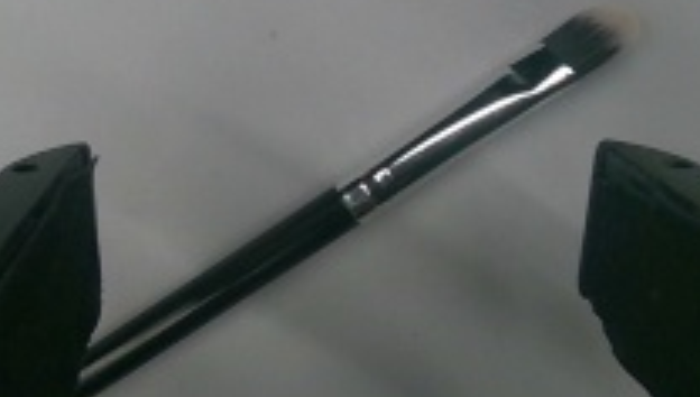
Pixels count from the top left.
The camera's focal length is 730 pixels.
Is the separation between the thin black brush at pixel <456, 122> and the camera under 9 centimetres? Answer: no
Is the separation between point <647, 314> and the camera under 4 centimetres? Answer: no
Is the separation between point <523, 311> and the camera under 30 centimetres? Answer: yes
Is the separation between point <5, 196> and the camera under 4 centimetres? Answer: no
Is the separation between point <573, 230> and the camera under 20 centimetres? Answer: yes
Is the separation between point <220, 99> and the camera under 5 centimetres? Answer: no
